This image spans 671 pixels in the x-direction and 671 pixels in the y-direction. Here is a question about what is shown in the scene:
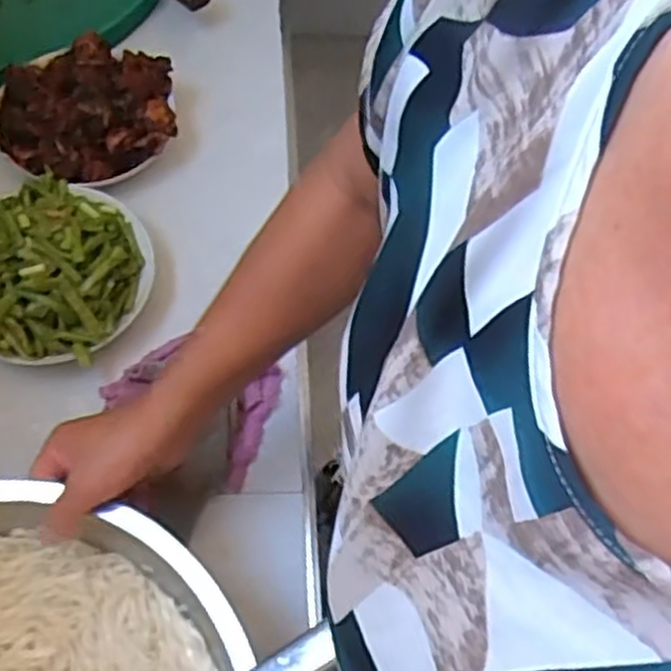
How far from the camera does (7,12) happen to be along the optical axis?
808 mm

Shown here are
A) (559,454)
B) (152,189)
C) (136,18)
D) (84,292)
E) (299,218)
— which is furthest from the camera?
(136,18)

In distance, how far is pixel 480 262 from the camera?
9.46 inches

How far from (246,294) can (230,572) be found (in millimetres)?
256

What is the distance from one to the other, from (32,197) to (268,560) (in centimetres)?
38.1

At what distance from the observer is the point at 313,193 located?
46.4 centimetres

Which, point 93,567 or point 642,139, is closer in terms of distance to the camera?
point 642,139

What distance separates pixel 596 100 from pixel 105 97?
60.3cm

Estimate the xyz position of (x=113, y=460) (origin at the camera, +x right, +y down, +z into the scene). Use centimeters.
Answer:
(-14.3, 7.9, 49.5)

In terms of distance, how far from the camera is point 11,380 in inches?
24.81

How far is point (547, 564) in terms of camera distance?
24.3 centimetres

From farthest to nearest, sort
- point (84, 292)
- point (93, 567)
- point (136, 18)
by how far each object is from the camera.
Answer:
point (136, 18) → point (84, 292) → point (93, 567)

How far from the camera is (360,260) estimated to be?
0.48 meters

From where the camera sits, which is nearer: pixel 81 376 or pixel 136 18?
pixel 81 376

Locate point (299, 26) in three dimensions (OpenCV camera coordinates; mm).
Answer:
(-83, -693, 1718)

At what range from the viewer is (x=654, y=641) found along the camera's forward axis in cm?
21.6

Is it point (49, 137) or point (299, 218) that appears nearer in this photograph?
point (299, 218)

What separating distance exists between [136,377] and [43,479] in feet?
0.45

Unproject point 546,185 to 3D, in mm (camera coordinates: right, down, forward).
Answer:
(58, -42, 222)

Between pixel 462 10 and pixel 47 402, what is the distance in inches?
19.41

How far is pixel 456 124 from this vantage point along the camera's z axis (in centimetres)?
26.0

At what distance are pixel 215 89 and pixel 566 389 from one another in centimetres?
68.3

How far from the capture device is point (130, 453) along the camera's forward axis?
0.49 meters
